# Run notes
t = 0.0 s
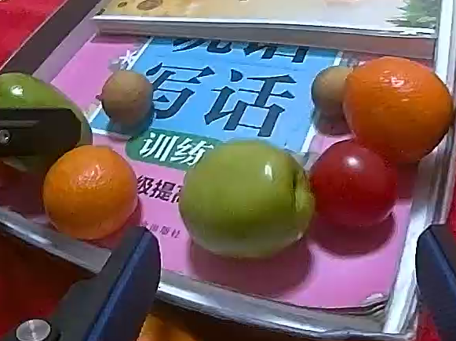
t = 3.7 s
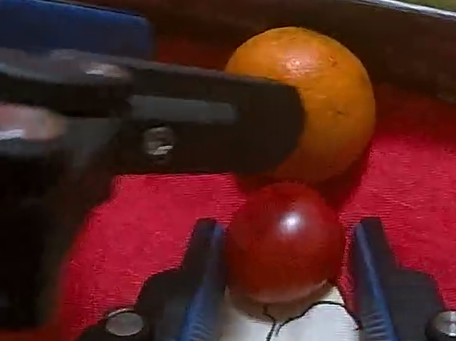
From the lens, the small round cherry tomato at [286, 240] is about 10.8 cm away.
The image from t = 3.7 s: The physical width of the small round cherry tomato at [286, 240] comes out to 2.9 cm.
